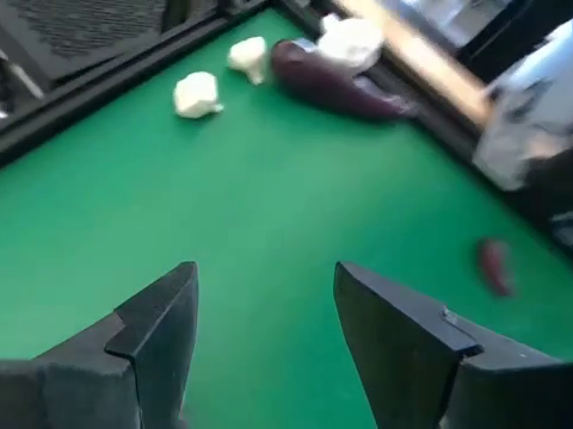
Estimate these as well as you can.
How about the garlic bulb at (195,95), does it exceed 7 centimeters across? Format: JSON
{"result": false}
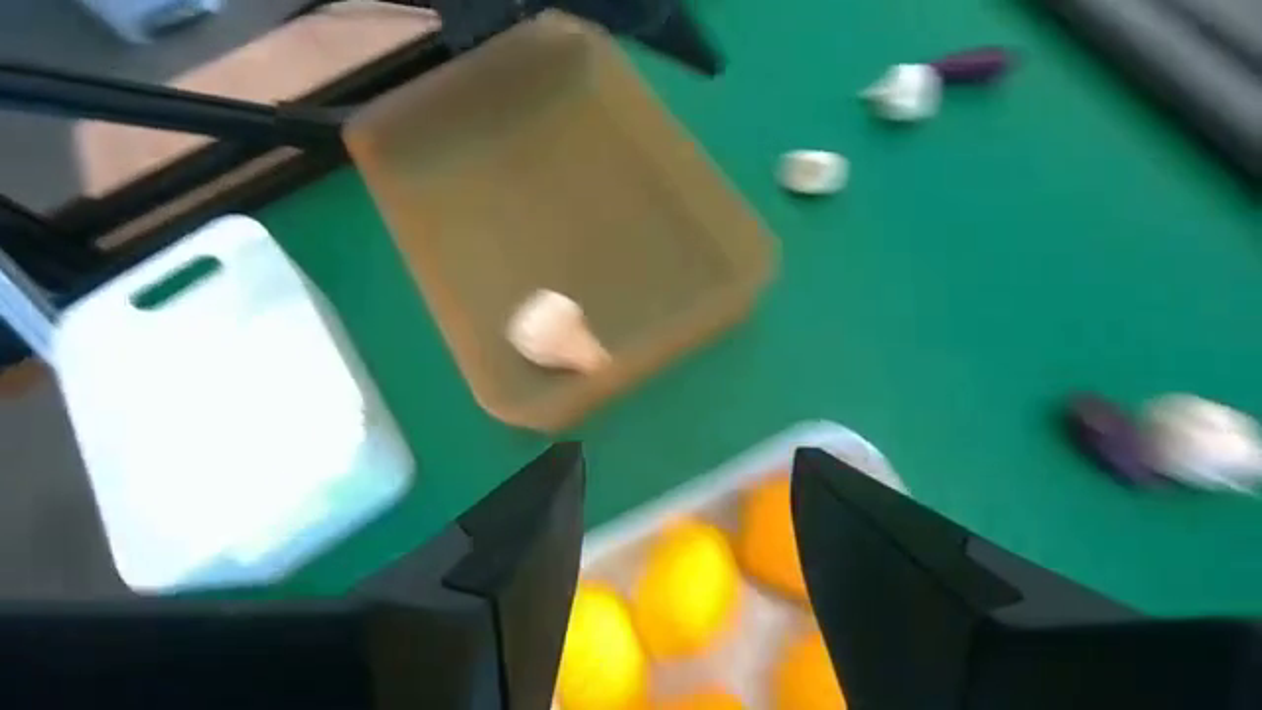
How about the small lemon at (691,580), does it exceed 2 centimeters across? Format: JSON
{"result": true}
